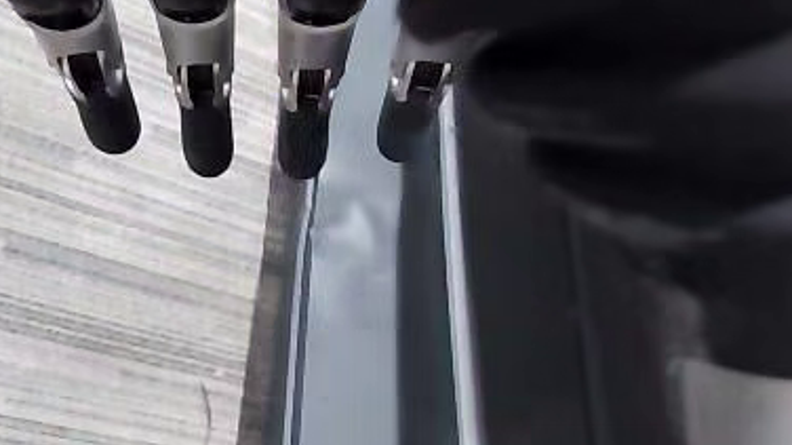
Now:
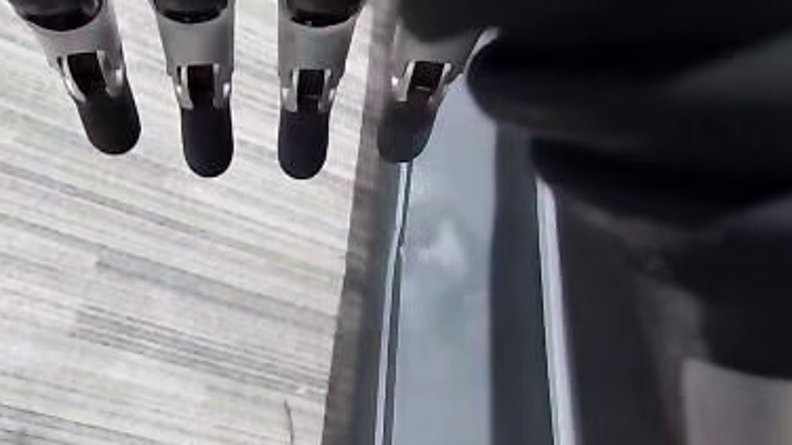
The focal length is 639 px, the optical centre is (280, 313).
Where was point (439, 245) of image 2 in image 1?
[348, 226]
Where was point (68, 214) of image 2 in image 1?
out of view
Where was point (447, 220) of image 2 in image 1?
[356, 201]
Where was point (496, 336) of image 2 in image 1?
[404, 314]
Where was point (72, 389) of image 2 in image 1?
out of view
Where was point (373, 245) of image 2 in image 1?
[289, 227]
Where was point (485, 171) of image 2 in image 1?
hidden
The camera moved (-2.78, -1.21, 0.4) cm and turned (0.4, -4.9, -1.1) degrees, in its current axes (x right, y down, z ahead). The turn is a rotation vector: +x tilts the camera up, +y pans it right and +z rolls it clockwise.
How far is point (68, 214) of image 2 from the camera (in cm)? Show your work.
Match in image 1: out of view, so can't triangulate
Depth by eye ≈ 59.5 cm
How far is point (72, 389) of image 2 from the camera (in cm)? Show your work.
Match in image 1: out of view, so can't triangulate
Depth by eye ≈ 54.4 cm
